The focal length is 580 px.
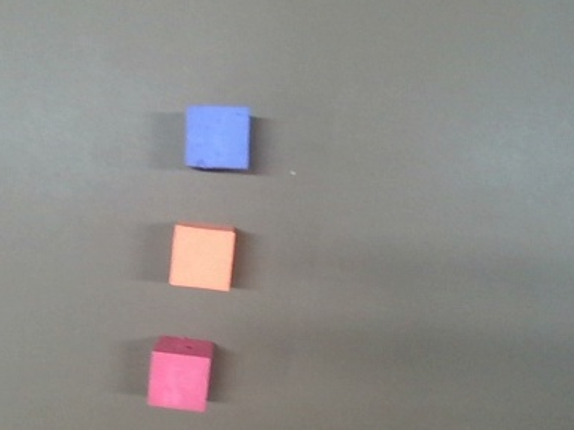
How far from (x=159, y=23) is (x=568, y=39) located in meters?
0.430

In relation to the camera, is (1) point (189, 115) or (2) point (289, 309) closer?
(1) point (189, 115)

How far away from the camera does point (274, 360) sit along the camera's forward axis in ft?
2.123

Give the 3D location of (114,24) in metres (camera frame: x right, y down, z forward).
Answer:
(-0.183, -0.202, 0.612)

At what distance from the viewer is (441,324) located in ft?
2.168

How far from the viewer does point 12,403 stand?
0.624 metres

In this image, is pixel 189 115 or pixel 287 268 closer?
pixel 189 115

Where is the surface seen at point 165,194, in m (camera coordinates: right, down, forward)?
(-0.133, -0.022, 0.627)

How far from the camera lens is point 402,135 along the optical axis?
645mm

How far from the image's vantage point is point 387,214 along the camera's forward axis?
0.649m

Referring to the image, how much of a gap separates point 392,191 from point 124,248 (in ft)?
0.981

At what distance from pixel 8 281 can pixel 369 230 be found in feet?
1.335

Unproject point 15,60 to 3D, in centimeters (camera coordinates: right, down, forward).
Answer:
(-29.1, -16.7, 60.4)

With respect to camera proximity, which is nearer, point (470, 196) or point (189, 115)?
point (189, 115)

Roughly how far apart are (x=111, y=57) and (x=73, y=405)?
1.286ft

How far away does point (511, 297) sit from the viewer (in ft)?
2.185

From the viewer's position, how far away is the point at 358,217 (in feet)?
2.120

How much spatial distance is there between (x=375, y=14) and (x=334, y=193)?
19.1 cm

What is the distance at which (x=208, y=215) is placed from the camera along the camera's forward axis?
632 millimetres

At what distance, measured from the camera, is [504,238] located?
661mm

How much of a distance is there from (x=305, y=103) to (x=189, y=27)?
147mm
